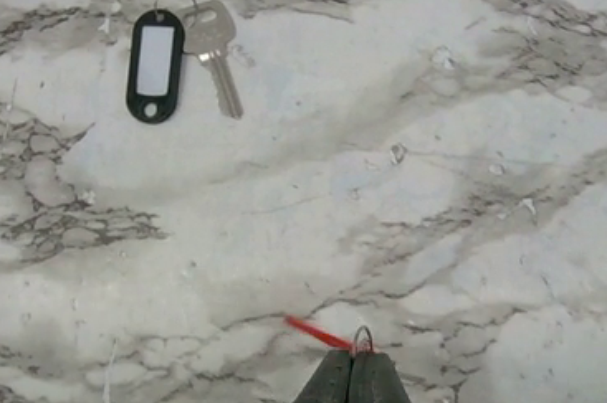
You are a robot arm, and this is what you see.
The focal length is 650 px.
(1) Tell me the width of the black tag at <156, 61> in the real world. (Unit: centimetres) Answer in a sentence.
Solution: In reality, the black tag at <156, 61> is 2.2cm wide.
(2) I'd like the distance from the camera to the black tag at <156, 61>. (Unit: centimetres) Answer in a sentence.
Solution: Measured from the camera, the black tag at <156, 61> is 27.4cm away.
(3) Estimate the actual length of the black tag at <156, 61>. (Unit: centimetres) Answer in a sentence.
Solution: The maximum extent of the black tag at <156, 61> is roughly 4.9cm.
